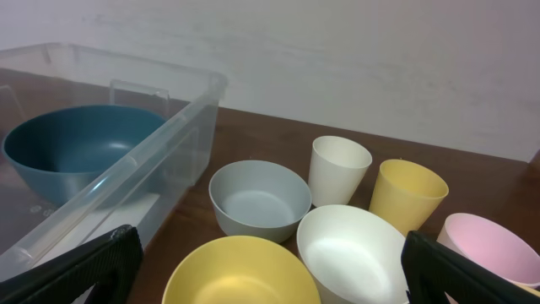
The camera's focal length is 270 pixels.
Q1. Suppose a camera move to centre the yellow cup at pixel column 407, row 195 is too small. Which side of centre will the yellow cup still be on, left or right?
1. right
2. left
A1. 1.

Q2. Would nudging the yellow cup a little to the left in the camera's view make the gap between the yellow cup and the gripper larger or smaller?
1. smaller
2. larger
A2. 1.

Q3. Would a small pan to the right move the dark blue bowl at pixel column 62, row 148 closer to the edge of the picture?
1. no
2. yes
A3. 2.

